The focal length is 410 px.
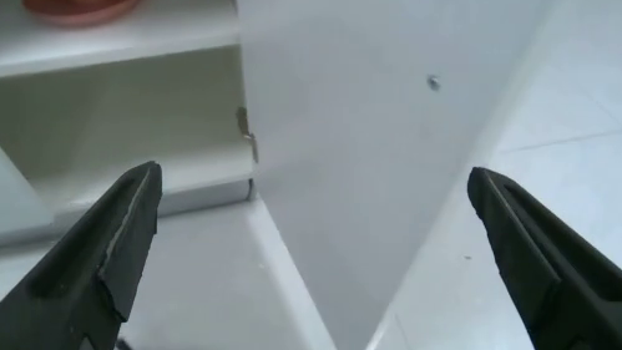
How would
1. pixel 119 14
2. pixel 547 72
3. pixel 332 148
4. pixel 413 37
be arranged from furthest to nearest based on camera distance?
pixel 547 72
pixel 119 14
pixel 332 148
pixel 413 37

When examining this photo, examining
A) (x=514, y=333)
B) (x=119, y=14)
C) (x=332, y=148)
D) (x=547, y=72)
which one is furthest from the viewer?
(x=547, y=72)

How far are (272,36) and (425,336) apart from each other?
0.555 metres

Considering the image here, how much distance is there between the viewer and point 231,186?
0.871 metres

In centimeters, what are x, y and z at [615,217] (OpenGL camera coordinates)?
(63.7, -9.0, -88.1)

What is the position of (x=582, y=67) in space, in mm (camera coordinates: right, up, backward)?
(758, 300, -1182)

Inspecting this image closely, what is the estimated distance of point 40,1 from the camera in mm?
535

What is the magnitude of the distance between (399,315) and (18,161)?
29.97 inches

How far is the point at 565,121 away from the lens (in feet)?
3.442

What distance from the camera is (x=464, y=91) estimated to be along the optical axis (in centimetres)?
23.1

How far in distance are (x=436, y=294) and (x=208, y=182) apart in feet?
1.543

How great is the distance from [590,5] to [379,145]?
4.752ft

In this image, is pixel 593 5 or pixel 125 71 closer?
pixel 125 71

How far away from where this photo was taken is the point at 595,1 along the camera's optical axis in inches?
54.68

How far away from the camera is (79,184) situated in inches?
27.88

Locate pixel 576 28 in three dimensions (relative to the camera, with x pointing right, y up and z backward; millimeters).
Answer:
(812, 451, -1297)

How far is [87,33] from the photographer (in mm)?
516

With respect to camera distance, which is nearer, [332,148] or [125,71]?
[332,148]

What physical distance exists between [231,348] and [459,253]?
1.536 ft

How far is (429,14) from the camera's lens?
234mm

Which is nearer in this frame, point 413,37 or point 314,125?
point 413,37

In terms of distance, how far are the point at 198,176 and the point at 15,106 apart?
43.9 cm

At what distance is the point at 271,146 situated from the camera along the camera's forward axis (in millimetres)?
615
